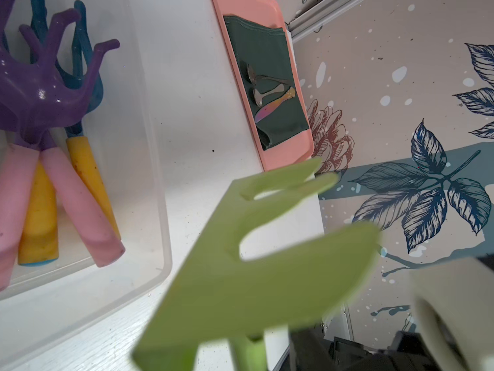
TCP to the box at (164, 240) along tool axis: 16.9 cm
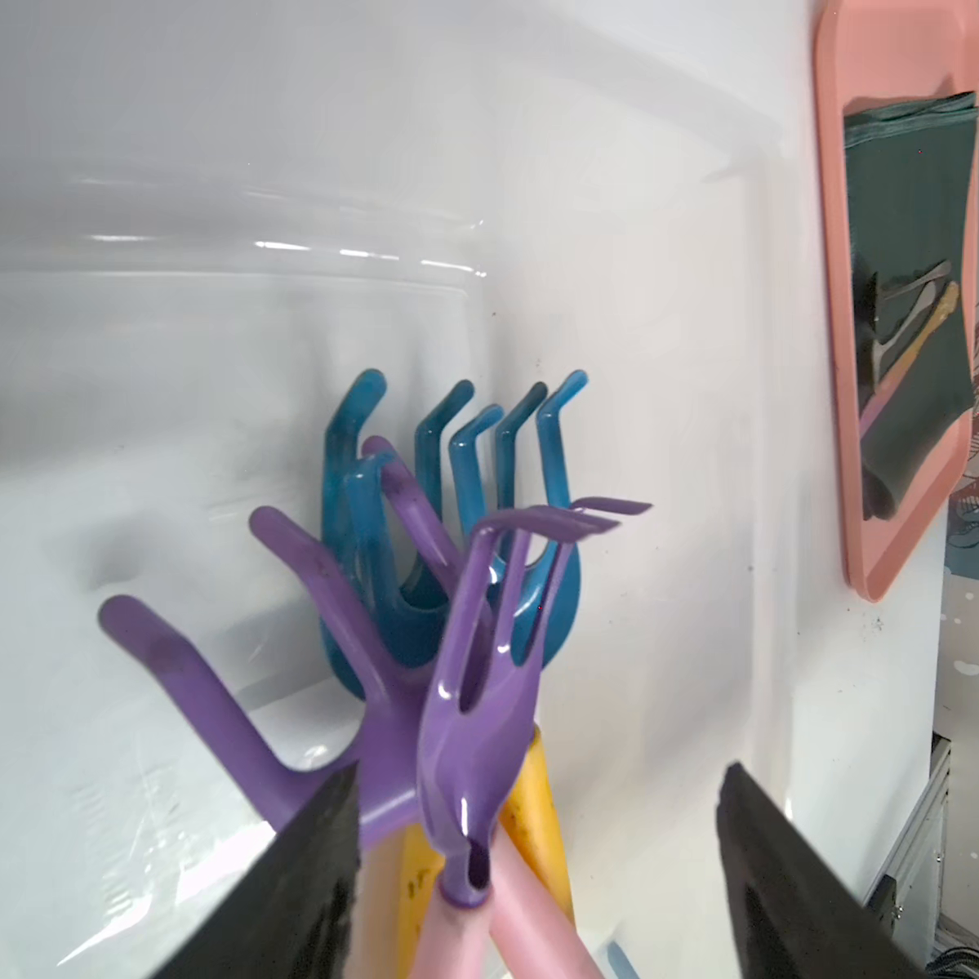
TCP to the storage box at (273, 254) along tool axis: 8.7 cm
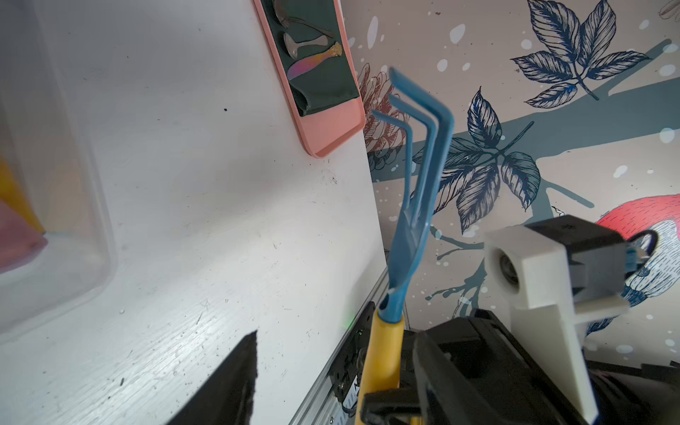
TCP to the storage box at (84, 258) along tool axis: 8.2 cm
